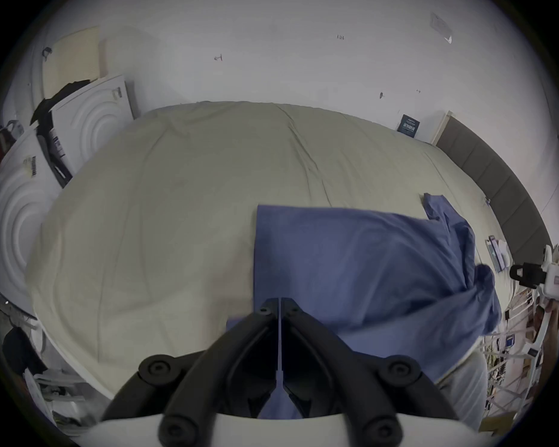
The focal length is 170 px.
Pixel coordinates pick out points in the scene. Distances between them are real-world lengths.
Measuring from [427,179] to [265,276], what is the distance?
644mm

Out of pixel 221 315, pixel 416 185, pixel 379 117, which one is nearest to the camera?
pixel 221 315

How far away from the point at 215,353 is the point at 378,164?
0.55 metres

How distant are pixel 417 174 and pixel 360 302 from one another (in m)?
0.54

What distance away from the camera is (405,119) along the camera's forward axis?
0.83m

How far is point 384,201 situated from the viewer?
336 millimetres

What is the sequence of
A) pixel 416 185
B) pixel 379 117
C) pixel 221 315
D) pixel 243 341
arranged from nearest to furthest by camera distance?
1. pixel 243 341
2. pixel 221 315
3. pixel 416 185
4. pixel 379 117

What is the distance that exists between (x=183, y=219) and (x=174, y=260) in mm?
75

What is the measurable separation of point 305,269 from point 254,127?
47.0cm

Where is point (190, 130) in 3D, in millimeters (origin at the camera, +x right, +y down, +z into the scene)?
(-291, -305, 458)

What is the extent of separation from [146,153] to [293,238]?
475 mm

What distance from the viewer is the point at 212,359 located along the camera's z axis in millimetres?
47

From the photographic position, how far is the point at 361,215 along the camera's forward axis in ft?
0.94

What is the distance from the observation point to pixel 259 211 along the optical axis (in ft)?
0.90

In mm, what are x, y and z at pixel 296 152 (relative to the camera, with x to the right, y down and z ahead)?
(43, -181, 407)

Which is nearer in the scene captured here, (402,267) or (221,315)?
(221,315)

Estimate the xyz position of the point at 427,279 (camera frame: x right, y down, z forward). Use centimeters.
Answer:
(26.5, 9.9, 21.9)

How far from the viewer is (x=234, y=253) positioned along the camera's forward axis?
0.755 feet

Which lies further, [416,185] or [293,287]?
[416,185]

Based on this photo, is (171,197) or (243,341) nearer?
(243,341)

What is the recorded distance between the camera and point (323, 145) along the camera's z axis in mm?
453

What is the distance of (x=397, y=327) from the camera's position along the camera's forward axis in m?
0.17

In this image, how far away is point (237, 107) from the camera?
2.089ft
